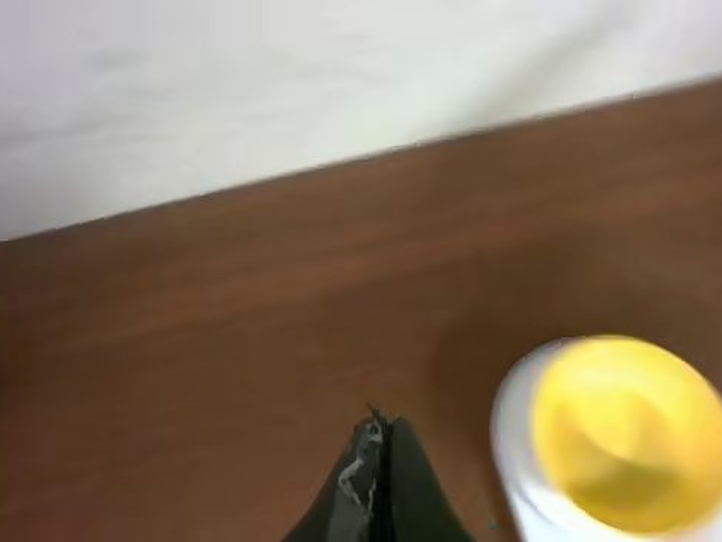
As the crow flies, the white wall at pixel (288, 76) to the spot at pixel (92, 471) is 375 millimetres.
For the white wall at pixel (288, 76) versus the scale at pixel (515, 450), closer to the camera is the scale.
The 3D distance between the scale at pixel (515, 450) and the spot at pixel (698, 425) comes to 119 millimetres.
